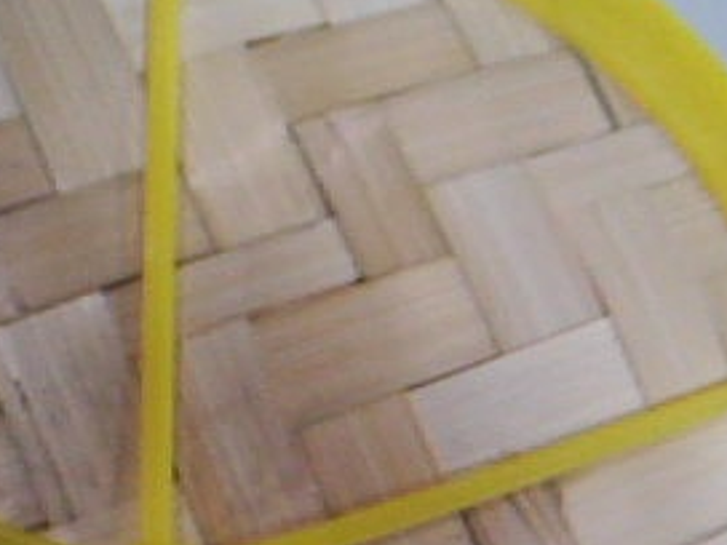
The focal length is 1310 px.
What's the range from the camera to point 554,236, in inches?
7.3in, roughly.
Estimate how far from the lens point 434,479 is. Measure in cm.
Approximately 17.2cm.
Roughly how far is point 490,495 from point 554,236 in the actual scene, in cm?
approx 3.8cm
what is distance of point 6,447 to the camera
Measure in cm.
Roughly 16.3cm.
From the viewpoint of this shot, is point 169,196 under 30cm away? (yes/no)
Yes
